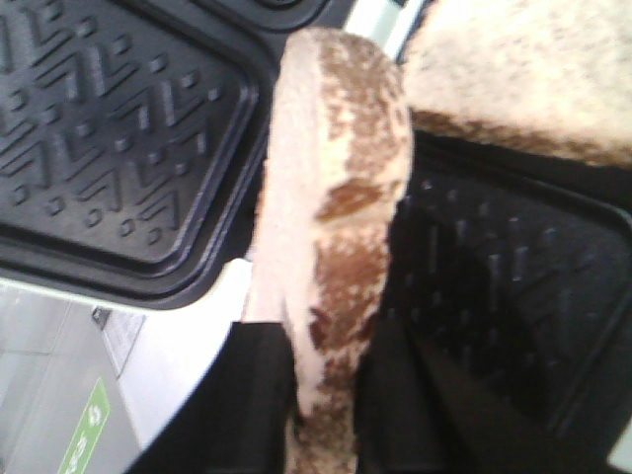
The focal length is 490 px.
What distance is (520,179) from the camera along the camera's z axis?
0.155 metres

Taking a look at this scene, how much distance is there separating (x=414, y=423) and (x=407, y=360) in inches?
0.63

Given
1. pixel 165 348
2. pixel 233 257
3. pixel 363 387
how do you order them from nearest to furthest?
pixel 363 387
pixel 233 257
pixel 165 348

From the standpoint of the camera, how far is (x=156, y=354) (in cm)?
42.9

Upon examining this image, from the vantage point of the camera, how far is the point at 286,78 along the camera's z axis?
10.4cm

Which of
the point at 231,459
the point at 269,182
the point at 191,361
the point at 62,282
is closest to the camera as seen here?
the point at 231,459

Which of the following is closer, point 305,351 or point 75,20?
point 305,351

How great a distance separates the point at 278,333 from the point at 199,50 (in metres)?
0.134

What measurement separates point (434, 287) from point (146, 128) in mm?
126

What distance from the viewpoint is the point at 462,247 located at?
0.541 feet

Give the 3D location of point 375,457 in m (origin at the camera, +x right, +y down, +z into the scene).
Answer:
(0.010, 0.037, 0.079)

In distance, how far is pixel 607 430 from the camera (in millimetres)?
118

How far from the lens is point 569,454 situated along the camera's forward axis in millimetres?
68

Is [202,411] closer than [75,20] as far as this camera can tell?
Yes

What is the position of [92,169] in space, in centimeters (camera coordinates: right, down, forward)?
(-8.6, -2.2, 19.0)

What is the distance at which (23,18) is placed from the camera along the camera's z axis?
0.168 m

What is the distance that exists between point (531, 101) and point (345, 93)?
0.100 meters

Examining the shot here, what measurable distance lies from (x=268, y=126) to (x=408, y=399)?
0.490 ft

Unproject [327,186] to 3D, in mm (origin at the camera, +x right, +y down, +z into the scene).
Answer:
(2, -6, 72)

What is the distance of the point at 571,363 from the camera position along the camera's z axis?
0.423 feet

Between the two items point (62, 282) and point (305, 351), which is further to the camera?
point (62, 282)

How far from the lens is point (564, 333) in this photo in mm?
133

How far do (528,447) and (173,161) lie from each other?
0.170m
